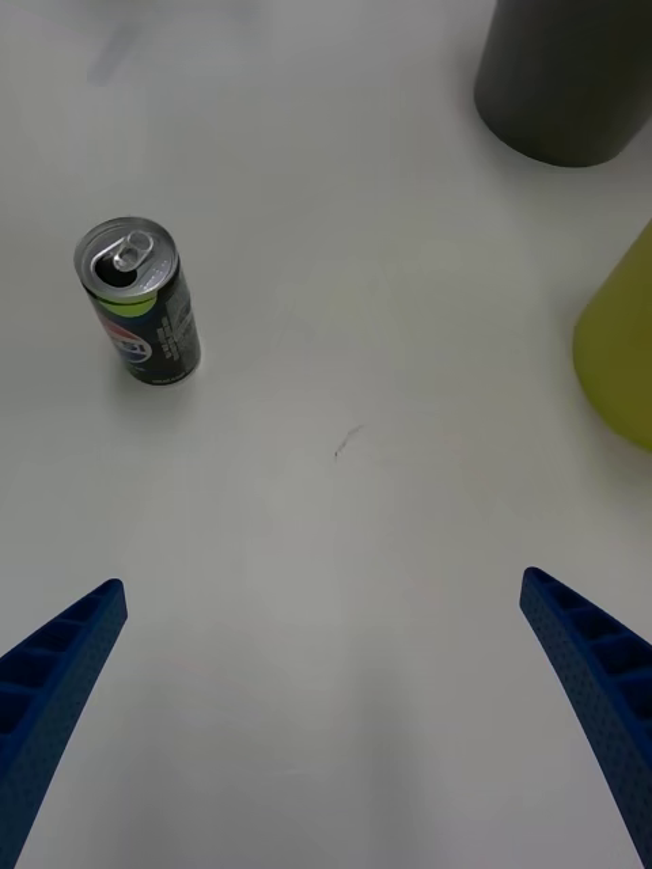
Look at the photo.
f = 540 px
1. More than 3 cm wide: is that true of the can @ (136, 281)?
Yep
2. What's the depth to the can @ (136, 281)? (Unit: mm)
268 mm
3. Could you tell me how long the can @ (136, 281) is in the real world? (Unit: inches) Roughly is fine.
4 in
